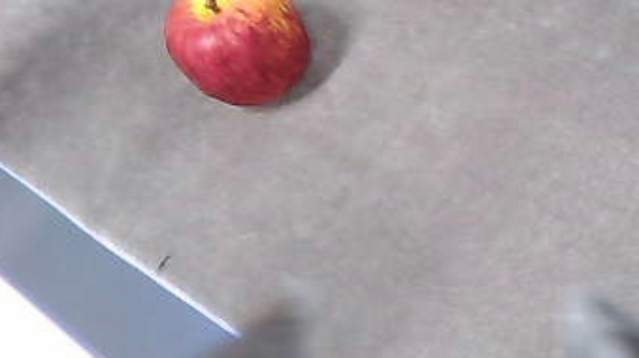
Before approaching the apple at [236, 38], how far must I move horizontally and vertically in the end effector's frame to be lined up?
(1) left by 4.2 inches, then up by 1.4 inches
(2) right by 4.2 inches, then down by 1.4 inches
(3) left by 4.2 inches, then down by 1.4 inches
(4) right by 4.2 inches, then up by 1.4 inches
3
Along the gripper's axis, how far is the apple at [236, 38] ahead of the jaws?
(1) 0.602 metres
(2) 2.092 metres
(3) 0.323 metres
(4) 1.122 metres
3
